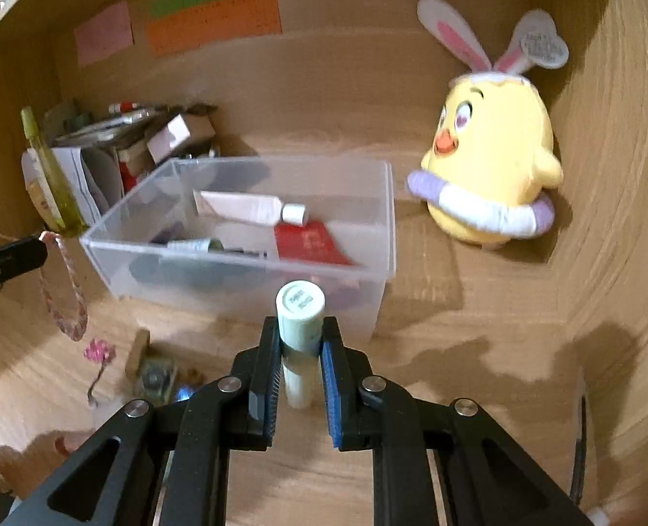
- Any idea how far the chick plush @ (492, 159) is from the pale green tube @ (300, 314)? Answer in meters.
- 0.217 meters
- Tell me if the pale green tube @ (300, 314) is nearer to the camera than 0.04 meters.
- No
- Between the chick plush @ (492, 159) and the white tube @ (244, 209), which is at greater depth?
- The white tube
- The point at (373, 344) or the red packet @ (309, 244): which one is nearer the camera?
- The point at (373, 344)
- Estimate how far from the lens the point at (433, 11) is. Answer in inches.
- 9.0 inches
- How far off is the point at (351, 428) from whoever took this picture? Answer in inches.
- 2.5 inches
